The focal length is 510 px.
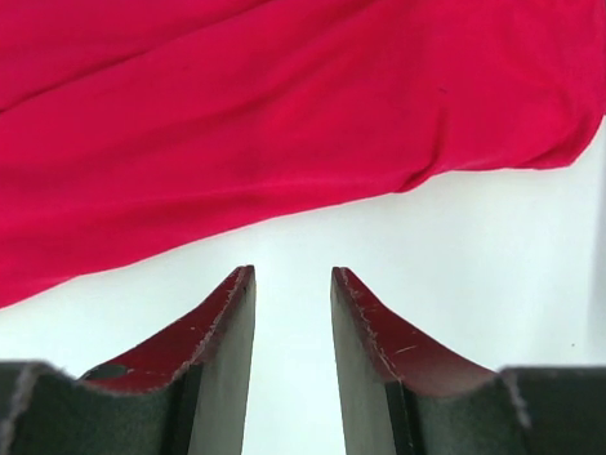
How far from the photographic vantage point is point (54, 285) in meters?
0.277

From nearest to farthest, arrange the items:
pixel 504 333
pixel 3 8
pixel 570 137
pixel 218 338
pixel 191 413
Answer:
1. pixel 191 413
2. pixel 218 338
3. pixel 3 8
4. pixel 570 137
5. pixel 504 333

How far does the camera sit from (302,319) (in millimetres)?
297

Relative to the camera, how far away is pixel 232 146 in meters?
0.258

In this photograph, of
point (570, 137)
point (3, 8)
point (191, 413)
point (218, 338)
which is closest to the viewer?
point (191, 413)

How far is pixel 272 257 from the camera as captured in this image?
0.942 ft

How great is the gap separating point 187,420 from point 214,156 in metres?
0.210

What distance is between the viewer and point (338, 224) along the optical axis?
28.6cm

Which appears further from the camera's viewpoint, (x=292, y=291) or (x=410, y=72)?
(x=292, y=291)

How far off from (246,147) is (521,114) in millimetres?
145

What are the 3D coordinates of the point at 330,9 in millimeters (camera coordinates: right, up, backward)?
(14, 109, -249)

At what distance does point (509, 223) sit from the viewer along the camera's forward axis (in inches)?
11.52

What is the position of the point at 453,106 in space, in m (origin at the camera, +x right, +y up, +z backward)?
(0.077, 0.062, -0.259)

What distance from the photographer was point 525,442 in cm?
3.2

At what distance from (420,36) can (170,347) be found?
21.5cm

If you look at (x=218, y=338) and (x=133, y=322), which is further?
(x=133, y=322)

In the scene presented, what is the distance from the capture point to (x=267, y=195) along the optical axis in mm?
268

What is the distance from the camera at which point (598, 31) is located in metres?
0.257

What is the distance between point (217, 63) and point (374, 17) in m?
0.081

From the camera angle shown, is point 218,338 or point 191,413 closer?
point 191,413

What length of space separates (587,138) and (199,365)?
0.259m

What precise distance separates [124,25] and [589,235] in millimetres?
283

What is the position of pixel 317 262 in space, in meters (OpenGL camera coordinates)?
(0.008, -0.020, -0.290)
